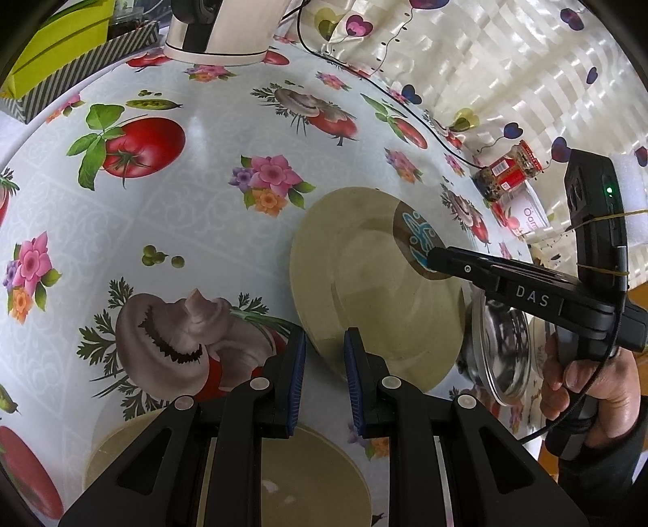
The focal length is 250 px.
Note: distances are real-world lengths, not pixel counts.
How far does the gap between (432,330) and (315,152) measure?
0.173m

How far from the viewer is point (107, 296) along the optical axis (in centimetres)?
9.4

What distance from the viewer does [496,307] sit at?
21.4 centimetres

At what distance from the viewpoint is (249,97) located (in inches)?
7.57

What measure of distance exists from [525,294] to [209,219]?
180mm

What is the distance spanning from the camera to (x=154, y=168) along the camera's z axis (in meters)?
0.127

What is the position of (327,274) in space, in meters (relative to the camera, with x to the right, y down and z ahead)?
(0.003, 0.001, 0.144)

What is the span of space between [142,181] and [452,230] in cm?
30.0

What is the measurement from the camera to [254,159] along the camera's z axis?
6.53 inches

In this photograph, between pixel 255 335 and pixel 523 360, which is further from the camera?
pixel 523 360

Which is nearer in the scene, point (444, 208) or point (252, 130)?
point (252, 130)

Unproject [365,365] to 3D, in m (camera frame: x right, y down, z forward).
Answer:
(0.016, 0.035, 0.088)

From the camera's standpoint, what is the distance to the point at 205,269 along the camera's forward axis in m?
0.125

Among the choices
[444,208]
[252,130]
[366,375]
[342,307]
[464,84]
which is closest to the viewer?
[366,375]

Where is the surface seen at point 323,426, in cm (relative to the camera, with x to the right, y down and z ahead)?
(0.1, 8.7, 12.1)

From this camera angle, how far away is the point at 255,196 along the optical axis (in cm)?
15.5

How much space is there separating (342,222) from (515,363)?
0.235m

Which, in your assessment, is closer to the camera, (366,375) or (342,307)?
(366,375)

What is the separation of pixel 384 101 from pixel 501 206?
1.039 ft

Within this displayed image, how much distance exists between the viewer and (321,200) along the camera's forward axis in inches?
6.06

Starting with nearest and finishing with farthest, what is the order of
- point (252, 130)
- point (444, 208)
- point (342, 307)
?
point (342, 307) < point (252, 130) < point (444, 208)

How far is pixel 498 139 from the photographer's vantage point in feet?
1.198

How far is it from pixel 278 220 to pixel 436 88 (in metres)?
0.441
